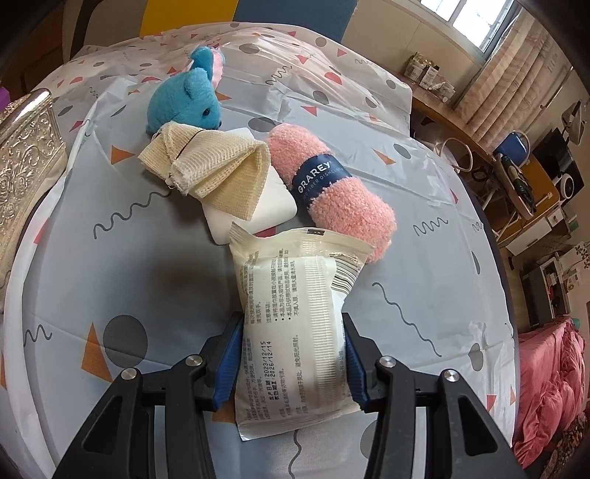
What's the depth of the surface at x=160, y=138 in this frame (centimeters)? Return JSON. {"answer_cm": 13.0}
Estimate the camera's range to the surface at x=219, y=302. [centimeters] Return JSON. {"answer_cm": 12.6}
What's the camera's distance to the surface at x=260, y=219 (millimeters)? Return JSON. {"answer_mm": 139}
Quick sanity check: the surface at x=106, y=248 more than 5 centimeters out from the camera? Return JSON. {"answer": true}
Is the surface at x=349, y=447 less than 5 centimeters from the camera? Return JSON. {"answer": false}
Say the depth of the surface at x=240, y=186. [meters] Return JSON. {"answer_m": 0.118}
